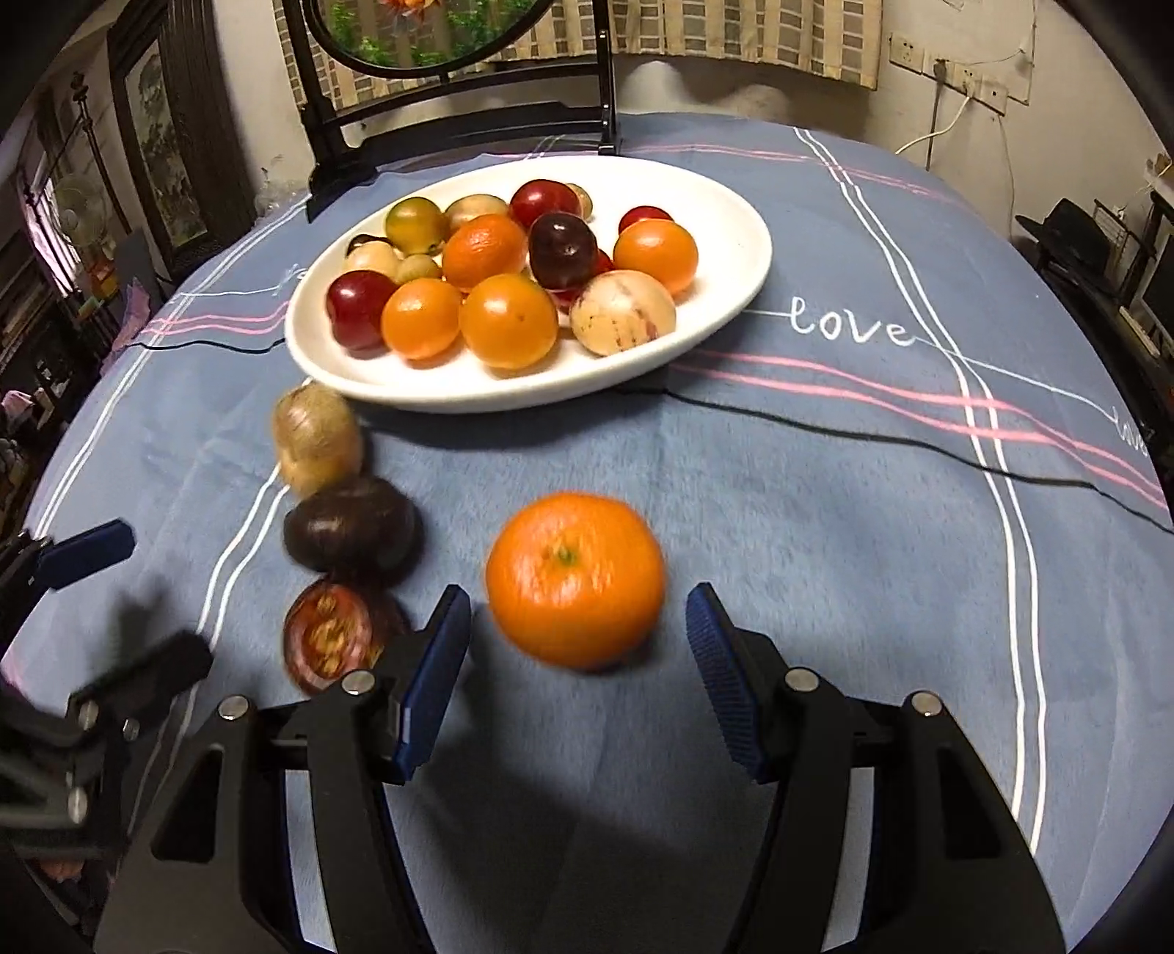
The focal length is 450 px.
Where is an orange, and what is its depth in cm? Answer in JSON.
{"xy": [577, 564], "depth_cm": 9.8}
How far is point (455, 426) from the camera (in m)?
0.172
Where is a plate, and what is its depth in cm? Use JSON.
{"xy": [731, 233], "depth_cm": 20.4}
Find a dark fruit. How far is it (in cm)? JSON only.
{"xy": [564, 253], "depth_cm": 15.0}
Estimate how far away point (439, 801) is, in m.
0.096
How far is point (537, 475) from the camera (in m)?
0.156
